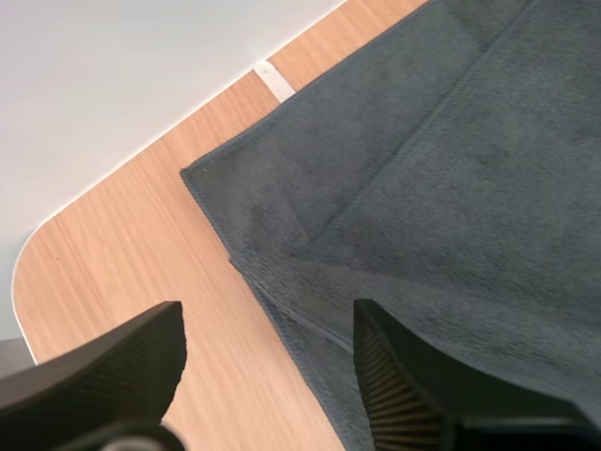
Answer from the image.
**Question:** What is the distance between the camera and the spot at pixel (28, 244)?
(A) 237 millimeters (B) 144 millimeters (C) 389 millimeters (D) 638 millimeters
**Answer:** (A)

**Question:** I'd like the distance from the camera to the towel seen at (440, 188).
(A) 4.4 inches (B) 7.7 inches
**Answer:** (B)

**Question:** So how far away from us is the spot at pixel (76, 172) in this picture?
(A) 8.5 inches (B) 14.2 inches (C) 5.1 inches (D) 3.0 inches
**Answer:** (A)

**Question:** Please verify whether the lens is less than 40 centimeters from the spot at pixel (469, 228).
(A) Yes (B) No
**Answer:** (A)

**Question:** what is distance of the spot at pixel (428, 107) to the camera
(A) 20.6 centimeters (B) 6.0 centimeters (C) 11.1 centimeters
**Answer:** (A)

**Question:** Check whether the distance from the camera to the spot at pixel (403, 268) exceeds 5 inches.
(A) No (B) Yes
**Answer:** (B)

